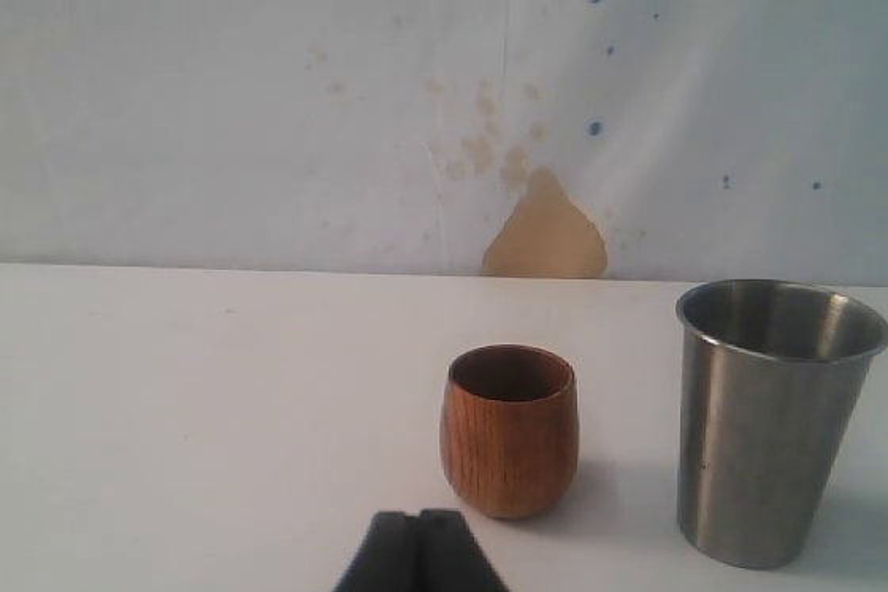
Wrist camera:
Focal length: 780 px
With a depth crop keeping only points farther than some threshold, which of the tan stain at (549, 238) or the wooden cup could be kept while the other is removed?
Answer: The tan stain
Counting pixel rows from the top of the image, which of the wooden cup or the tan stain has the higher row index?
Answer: The wooden cup
